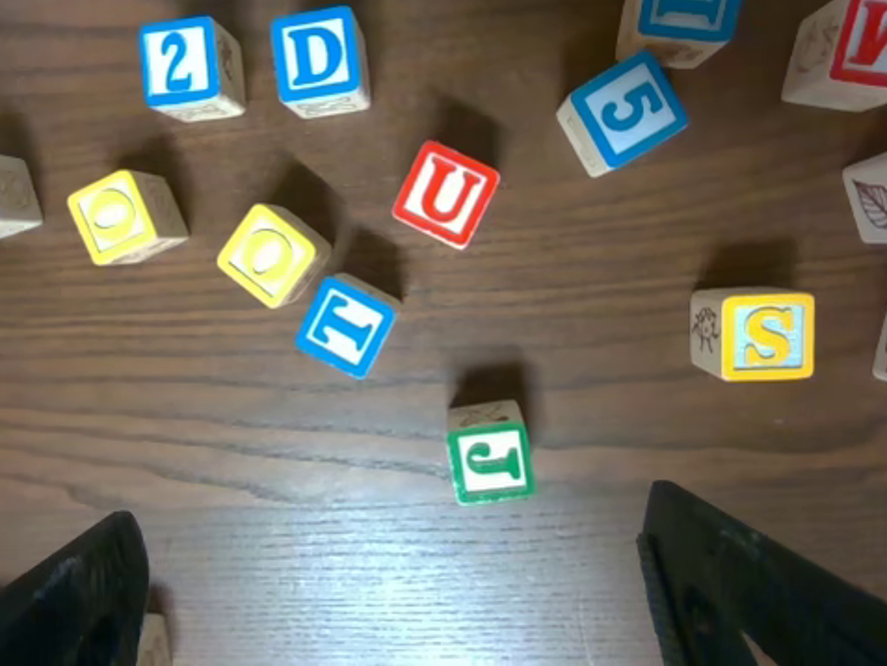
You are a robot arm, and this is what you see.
The z-distance from the camera to the yellow cube @ [127, 216] is 23.4 cm.
Projected onto the approach axis, the distance from the fingertips to the red-faced cube @ [449, 188] comes to 14.5 cm.
Seen from the wrist camera, the red-faced cube @ [449, 188] is offset from the fingertips by 2.5 cm right.
The straight-line distance between the gripper tips and the green-faced cube @ [486, 426] is 13.8 cm.
